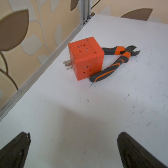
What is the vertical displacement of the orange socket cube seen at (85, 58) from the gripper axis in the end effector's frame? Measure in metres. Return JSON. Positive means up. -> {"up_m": 0.048}
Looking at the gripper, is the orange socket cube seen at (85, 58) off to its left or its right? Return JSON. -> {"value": "right"}
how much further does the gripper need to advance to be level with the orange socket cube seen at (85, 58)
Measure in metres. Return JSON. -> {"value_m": 0.116}
